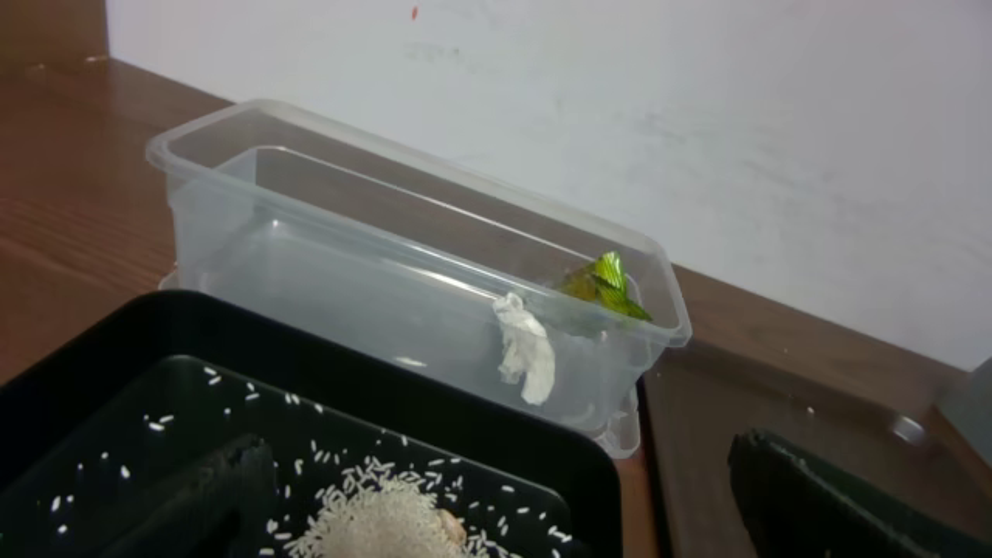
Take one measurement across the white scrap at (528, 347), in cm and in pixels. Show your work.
Physical size ≈ 2.7 cm
Edge pixels: (504, 350), (550, 346)
Apparent size = √((550 - 504)² + (350 - 346)²) = 46 px
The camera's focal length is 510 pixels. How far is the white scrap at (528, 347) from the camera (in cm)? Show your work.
Depth = focal length × physical size / apparent size = 510 × 2.7 / 46 = 29.9 cm
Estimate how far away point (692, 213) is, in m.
0.583
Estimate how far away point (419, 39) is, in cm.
53.1
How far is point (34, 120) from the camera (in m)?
0.434
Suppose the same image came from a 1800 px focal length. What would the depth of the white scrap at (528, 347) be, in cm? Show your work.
Depth = focal length × physical size / apparent size = 1800 × 2.7 / 46 = 105.7 cm
